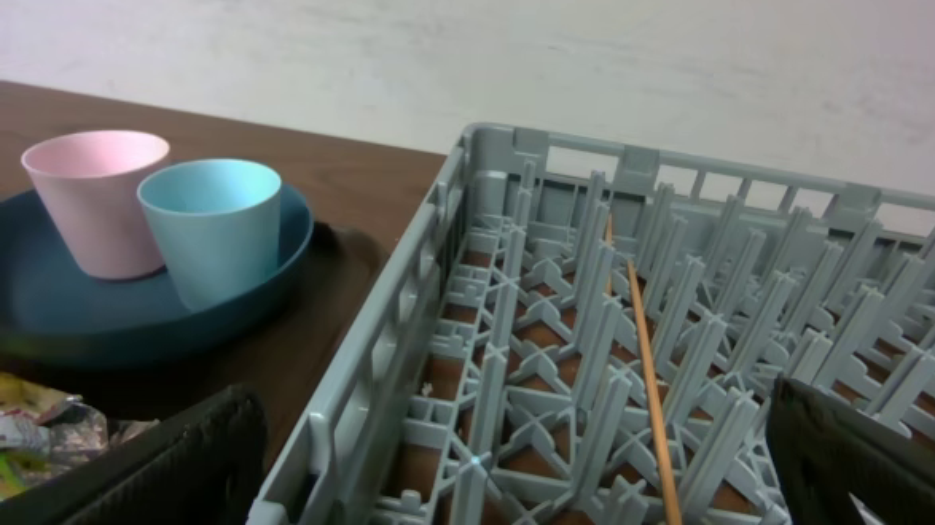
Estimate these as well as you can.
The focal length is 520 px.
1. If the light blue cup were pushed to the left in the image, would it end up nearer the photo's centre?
No
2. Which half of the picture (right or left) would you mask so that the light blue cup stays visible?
Right
